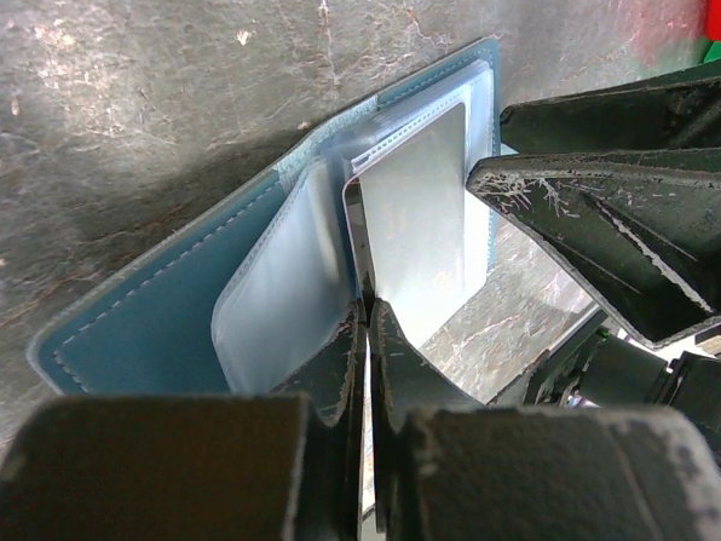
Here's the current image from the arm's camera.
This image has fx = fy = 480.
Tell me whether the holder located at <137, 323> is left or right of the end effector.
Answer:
Left
